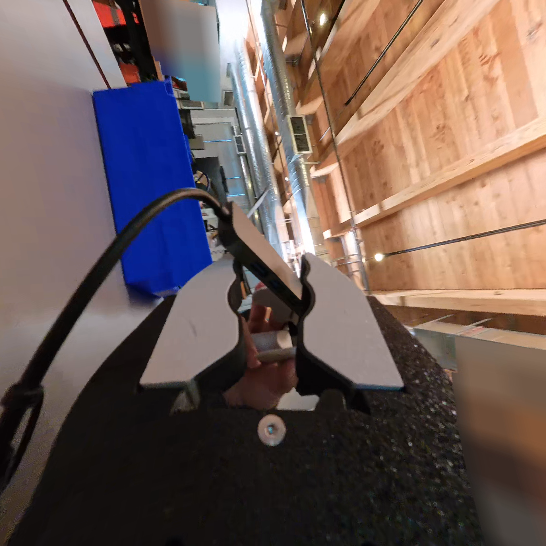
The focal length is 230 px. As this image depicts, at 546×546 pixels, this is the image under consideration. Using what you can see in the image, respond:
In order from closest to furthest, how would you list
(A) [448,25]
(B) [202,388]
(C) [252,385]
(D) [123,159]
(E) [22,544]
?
1. (E) [22,544]
2. (B) [202,388]
3. (C) [252,385]
4. (D) [123,159]
5. (A) [448,25]

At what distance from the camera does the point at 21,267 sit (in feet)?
0.41

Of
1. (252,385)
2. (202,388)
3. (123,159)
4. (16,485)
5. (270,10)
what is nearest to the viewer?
(202,388)

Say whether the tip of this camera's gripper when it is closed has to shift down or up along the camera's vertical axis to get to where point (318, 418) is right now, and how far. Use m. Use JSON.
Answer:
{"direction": "down", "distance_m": 0.043}

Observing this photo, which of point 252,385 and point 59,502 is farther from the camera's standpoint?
point 252,385

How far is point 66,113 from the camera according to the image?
22.0cm

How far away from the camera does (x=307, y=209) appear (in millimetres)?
3965

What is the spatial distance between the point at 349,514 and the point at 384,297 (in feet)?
11.79

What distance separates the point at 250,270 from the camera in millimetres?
121

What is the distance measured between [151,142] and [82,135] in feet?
0.24

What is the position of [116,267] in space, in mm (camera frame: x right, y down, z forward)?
(-175, -7, 257)

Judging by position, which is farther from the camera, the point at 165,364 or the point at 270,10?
the point at 270,10

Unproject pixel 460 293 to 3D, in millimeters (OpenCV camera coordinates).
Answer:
(1984, 212, 2419)

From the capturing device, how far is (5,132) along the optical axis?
0.446 feet

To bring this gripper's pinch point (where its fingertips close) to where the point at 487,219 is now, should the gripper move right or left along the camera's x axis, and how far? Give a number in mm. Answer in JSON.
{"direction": "right", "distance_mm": 2064}

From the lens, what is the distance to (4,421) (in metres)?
0.06

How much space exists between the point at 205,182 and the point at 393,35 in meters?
2.98

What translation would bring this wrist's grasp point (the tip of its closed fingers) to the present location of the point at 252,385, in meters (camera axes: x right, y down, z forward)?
(-0.019, 0.119, 0.077)

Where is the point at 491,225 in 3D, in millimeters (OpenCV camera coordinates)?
(2089, -453, 2192)

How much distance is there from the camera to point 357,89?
3.33 meters

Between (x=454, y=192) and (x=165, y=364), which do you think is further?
(x=454, y=192)

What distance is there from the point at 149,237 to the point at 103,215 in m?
0.05

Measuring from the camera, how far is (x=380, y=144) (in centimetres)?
323.4

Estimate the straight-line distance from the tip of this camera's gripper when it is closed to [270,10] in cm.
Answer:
587.5

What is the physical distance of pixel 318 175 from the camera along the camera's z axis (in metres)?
4.59

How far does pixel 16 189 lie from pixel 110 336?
0.13 meters

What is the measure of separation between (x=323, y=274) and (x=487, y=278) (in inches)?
120.49
